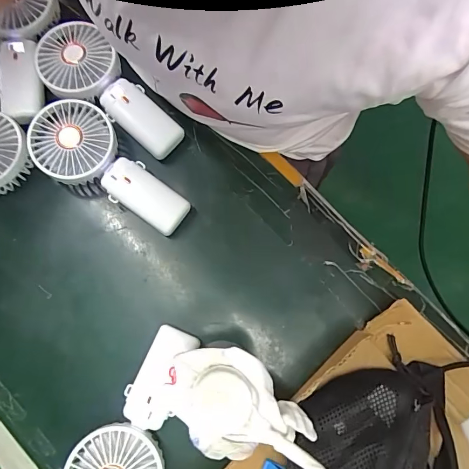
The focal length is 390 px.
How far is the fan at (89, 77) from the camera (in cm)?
45.2
